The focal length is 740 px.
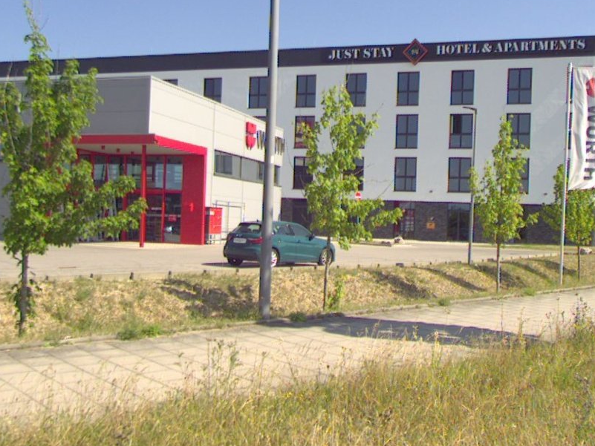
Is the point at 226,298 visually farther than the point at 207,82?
No

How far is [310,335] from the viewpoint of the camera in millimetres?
8412

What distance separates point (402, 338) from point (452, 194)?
47757mm

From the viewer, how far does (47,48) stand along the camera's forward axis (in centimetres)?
1187

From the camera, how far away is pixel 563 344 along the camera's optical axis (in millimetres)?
7871

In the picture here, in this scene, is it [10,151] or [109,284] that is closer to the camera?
[10,151]

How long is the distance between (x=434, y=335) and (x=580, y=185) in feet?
57.7

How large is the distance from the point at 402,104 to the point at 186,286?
41.3m

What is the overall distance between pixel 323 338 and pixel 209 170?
27538 millimetres

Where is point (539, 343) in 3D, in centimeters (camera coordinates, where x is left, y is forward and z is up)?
(-258, 790, -124)

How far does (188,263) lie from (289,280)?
370 cm

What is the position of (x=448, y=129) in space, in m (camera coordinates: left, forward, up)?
(-11.28, 55.27, 6.71)

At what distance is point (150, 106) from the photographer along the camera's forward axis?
29.7 m

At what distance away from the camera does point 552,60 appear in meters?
53.5

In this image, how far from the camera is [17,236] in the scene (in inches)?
448

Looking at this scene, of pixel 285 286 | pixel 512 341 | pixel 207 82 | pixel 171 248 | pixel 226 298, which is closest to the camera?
pixel 512 341

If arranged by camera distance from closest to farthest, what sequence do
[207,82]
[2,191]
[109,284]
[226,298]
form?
[2,191], [109,284], [226,298], [207,82]

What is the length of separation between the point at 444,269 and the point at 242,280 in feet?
31.0

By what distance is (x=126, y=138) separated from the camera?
2919 cm

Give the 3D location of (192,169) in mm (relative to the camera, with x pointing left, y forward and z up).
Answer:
(4761, 33412, 2339)

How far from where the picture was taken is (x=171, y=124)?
31.5 metres

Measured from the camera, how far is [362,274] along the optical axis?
22.5m

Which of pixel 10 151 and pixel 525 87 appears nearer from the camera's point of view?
pixel 10 151
